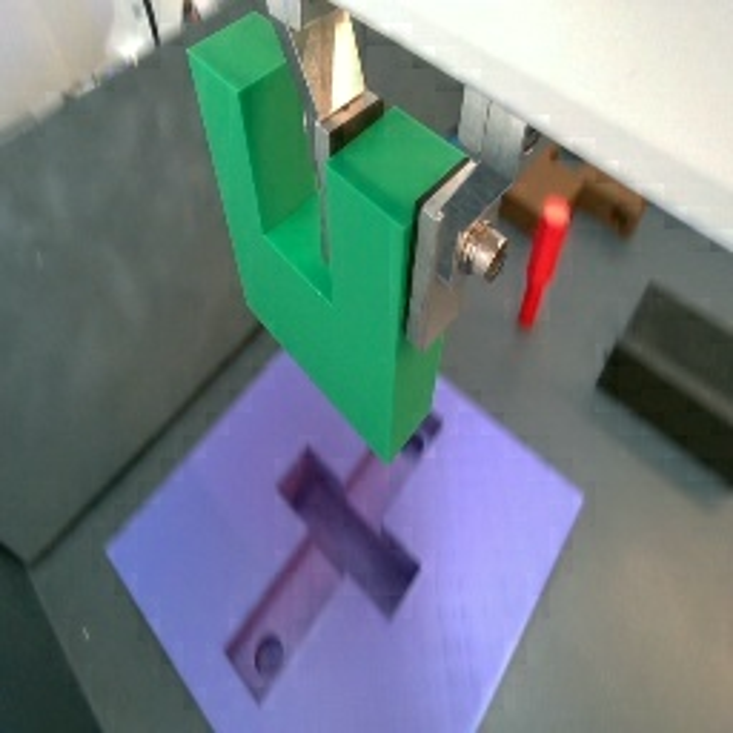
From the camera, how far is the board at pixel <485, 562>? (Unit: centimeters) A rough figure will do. Around 28 centimeters.
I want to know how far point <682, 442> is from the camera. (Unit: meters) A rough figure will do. Roughly 0.37 meters.
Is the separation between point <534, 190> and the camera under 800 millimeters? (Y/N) Y
